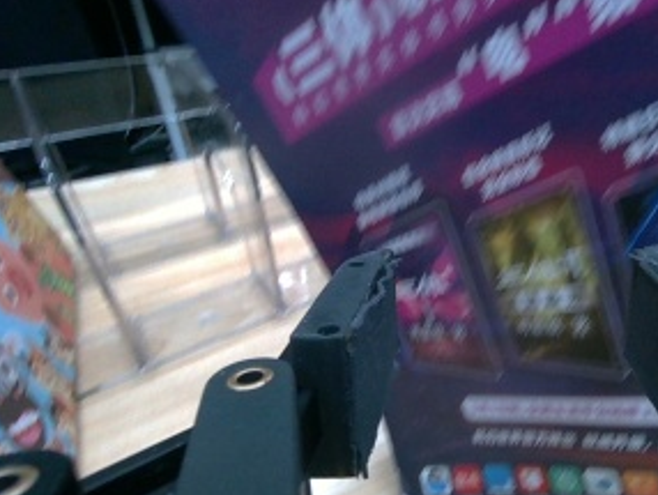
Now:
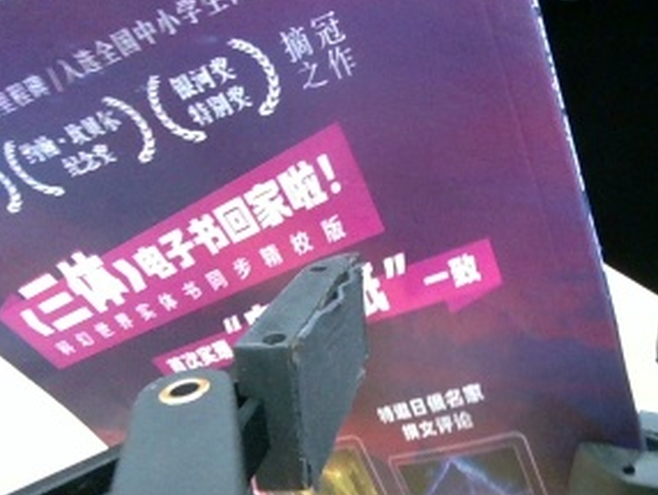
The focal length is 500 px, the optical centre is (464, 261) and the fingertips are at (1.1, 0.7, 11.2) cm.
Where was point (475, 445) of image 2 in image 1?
out of view
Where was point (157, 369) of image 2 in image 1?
[378, 137]
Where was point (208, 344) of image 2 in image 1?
[436, 91]
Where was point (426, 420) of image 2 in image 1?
[653, 136]
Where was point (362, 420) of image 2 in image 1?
[584, 152]
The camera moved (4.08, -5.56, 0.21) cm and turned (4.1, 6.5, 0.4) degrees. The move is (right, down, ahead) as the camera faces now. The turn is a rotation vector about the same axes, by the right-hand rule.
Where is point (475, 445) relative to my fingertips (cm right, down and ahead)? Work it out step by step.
In image 1: out of view, so can't triangulate
Estimated depth ≈ 12.0 cm
Right of the camera = (x - centre x) · depth / focal length = (475 - 464) · 12.0 / 500 = 0.3 cm
Down from the camera = (y - centre y) · depth / focal length = (445 - 261) · 12.0 / 500 = 4.4 cm
Offset = (right, down, depth) - fingertips = (0.3, 4.4, 12.0) - (1.1, 0.7, 11.2) = (-0.8, 3.7, 0.8) cm
Between the fingers? no
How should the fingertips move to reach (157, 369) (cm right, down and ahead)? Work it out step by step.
In image 1: (378, 137)
Lens distortion: small
Without the rotation = (378, 137) rotated by (-4.1, -6.5, -0.4) degrees = (319, 172)
Parallax in y = 172 - 369 = -197 px
Pixels from centre = 172 - 261 = -89 px
Depth = (focal length · move down - pixels from centre · move ahead) / parallax = (500 · (-5.56) - (-89) · 0.21) / (-197) = (-2780 - (-18.69)) / (-197) = -2761.31 / (-197) = 14.0 cm
Right of the camera = (x - centre x) · depth / focal length = (157 - 464) · 14.0 / 500 = -8.6 cm
Down from the camera = (y - centre y) · depth / focal length = (369 - 261) · 14.0 / 500 = 3.0 cm
Offset = (right, down, depth) - fingertips = (-8.6, 3.0, 14.0) - (1.1, 0.7, 11.2) = (-9.7, 2.3, 2.8) cm
Between the fingers? no
